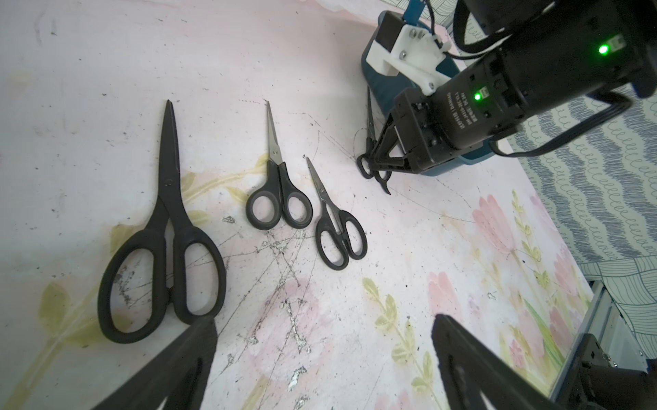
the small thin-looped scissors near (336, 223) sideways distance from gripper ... right: 1.3 cm
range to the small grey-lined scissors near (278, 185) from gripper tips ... 14.8 cm
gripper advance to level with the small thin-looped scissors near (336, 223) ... 14.6 cm
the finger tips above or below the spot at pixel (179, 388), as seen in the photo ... above
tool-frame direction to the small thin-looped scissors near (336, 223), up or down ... down
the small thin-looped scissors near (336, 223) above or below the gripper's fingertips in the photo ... above
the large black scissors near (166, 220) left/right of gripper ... left
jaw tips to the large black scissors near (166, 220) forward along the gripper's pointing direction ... 8.3 cm
